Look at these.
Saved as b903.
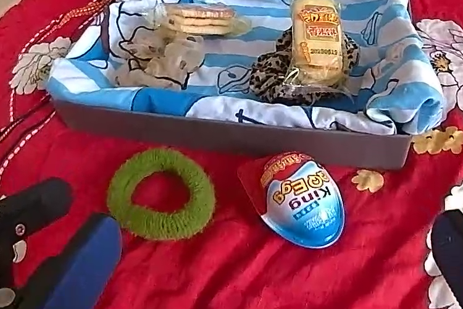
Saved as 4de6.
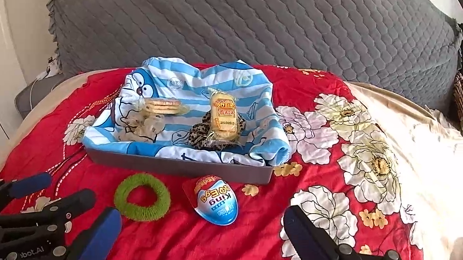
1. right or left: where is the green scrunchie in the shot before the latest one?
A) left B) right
A
